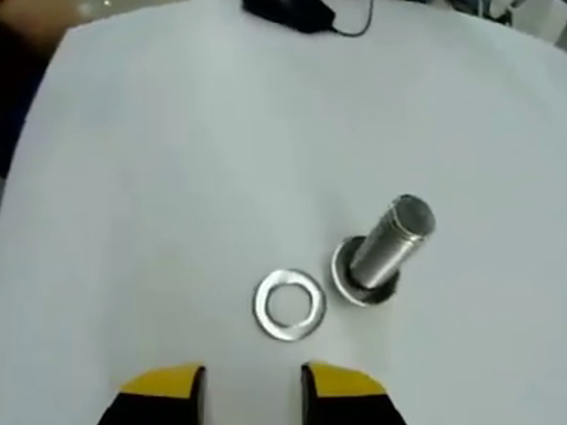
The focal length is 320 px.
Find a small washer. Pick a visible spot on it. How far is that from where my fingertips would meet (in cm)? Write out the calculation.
Where the fingertips would meet: pixel (251, 370), depth ≈ 12.5 cm
Small washer: pixel (285, 278), depth ≈ 16.1 cm
Ahead = object depth − fingertip depth = 16.1 − 12.5 = 3.6 cm
Right of the fingertips ≈ 1.8 cm
Down from the fingertips ≈ -3.4 cm
Distance = √(ahead² + right² + down²) = √(3.6² + 1.8² + (-3.4)²) = 5.3 cm
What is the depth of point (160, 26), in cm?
29.8
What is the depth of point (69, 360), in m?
0.141
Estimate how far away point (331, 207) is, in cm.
18.1
